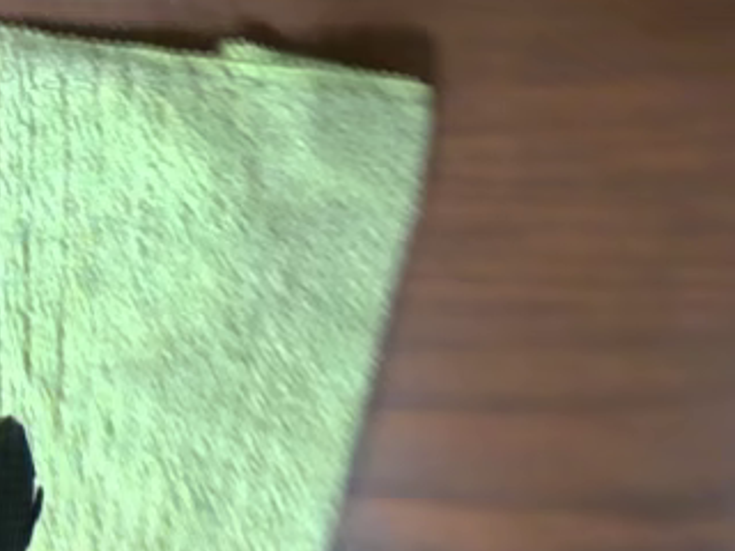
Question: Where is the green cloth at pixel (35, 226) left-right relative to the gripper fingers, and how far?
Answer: 0.086 meters to the left

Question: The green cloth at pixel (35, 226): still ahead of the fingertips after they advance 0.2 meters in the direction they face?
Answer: no

